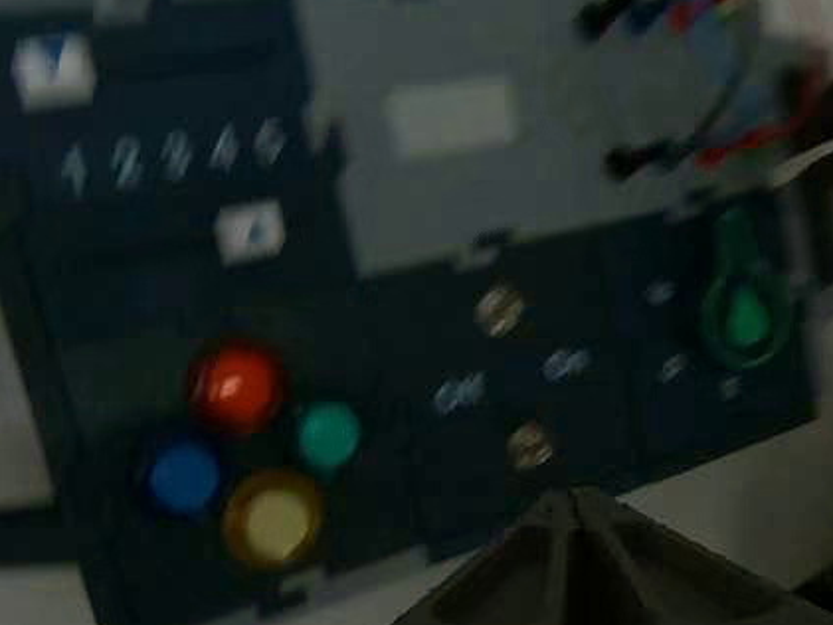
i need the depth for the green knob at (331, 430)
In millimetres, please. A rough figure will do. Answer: 287 mm
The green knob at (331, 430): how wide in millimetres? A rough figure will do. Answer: 21 mm
